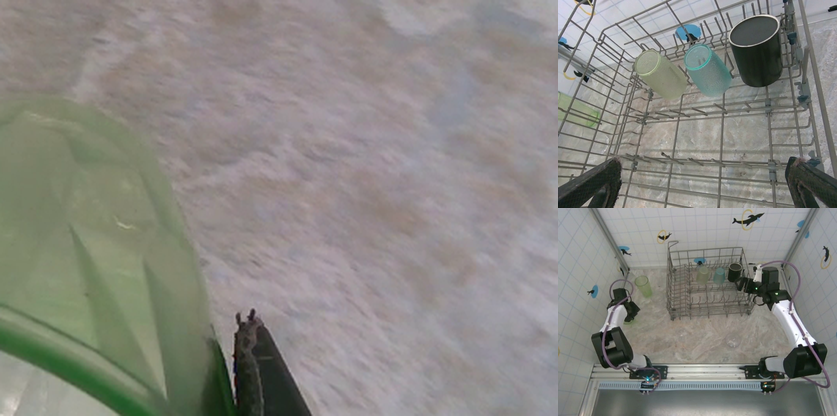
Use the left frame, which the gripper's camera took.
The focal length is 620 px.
**Question:** The spot at pixel (10, 388) and the spot at pixel (259, 86): which is further from the camera? Reply in plain English.
**Answer:** The spot at pixel (259, 86) is the farther one.

**Question:** Camera-to-spot at pixel (396, 97) range? Reply in plain English.
**Answer:** Maybe 187mm.

**Question:** How far is the spot at pixel (10, 388) away from the spot at pixel (396, 97)? Reply in plain English.
**Answer:** approx 133mm

